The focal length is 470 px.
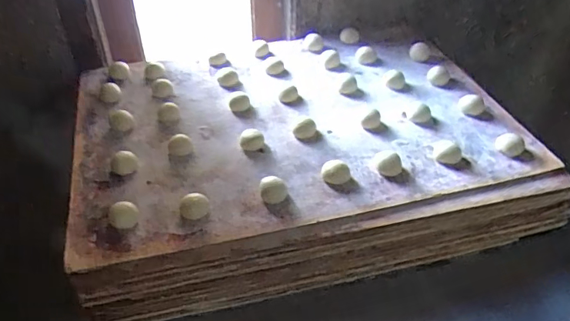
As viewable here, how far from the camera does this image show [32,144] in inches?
35.83

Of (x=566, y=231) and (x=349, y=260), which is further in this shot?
(x=566, y=231)

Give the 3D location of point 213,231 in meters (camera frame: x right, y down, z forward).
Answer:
(-0.081, 0.079, 0.532)

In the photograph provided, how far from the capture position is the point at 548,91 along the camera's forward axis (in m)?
1.235

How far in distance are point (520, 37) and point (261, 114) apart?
0.726m

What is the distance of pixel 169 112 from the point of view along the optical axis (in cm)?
69.2

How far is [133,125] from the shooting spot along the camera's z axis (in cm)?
68.2

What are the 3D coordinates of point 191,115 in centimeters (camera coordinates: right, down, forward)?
(-14.1, -6.8, 70.3)

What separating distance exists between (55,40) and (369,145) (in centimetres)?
58.8

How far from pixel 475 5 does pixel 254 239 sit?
0.748m

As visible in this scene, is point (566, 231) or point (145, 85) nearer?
point (145, 85)

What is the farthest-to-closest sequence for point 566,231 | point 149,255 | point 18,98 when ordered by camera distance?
point 566,231 > point 18,98 > point 149,255

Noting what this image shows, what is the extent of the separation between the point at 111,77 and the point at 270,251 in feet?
1.492

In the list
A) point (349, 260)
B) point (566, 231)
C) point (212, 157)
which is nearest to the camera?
point (349, 260)

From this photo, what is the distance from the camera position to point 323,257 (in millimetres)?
560

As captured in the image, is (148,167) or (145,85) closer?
(148,167)

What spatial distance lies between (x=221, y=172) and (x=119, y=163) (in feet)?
0.437

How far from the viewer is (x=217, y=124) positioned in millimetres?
683

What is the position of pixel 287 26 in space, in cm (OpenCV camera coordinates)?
(0.3, -26.1, 92.2)

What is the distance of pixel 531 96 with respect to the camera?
4.041 ft

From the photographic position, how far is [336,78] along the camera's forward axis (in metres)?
0.761

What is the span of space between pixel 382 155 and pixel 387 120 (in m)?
0.095

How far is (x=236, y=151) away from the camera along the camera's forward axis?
2.070 feet
